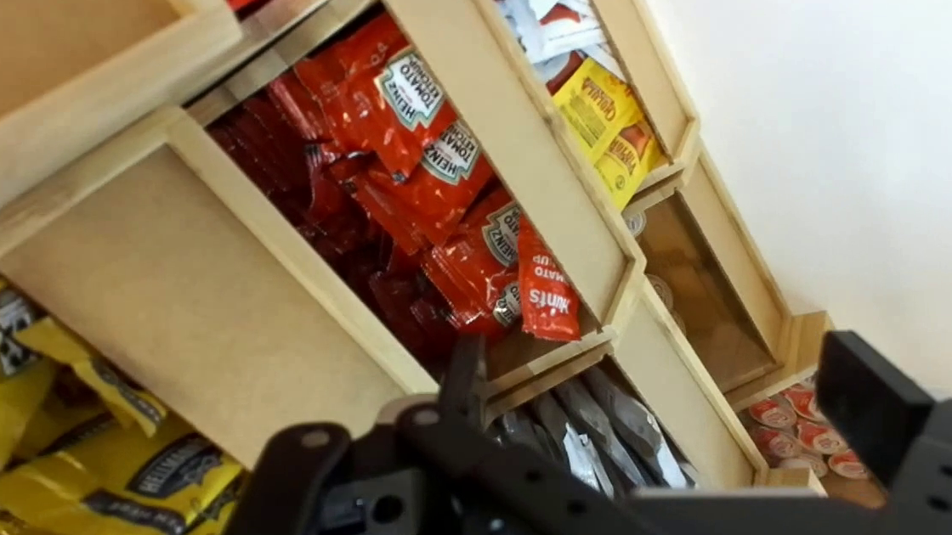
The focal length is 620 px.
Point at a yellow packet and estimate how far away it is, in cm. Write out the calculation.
Pixel: (597, 110)
Edge pixels: (565, 83), (618, 132)
Apparent size = sqrt((618 - 565)^2 + (132 - 83)^2) = 72 px
Real size ≈ 3.7 cm
Depth = focal length * real size / apparent size = 620 * 3.7 / 72 = 31.9 cm
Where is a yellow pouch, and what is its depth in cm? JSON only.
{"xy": [129, 484], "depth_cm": 11.5}
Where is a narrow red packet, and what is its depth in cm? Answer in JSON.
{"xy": [546, 290], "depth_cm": 24.3}
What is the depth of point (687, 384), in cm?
31.8
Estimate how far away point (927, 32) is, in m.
0.301
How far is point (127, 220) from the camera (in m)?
0.121
